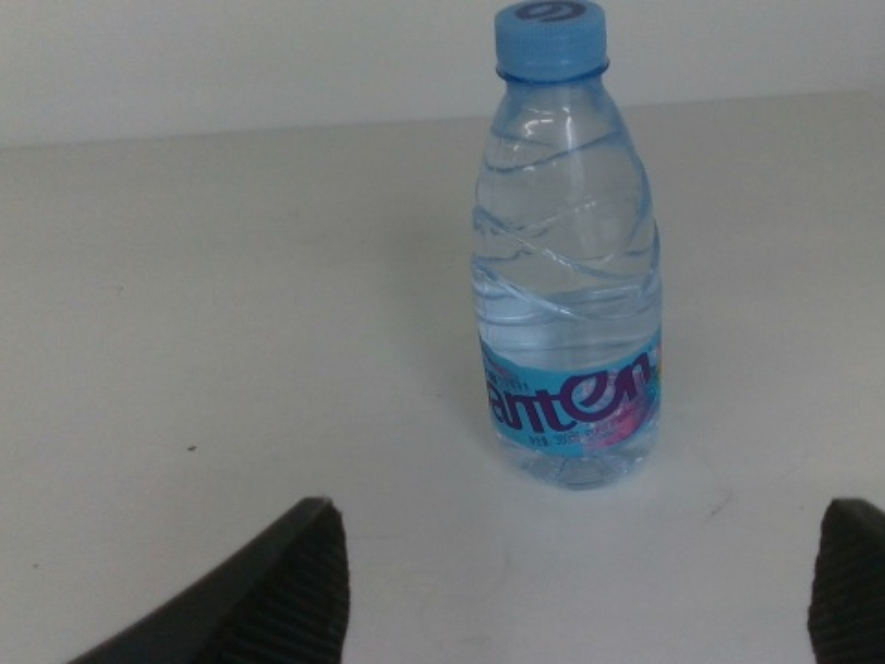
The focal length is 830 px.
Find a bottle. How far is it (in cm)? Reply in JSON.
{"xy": [565, 227], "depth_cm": 25.3}
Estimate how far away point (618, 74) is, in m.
0.605
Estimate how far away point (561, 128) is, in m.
0.239
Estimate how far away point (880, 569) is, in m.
0.097
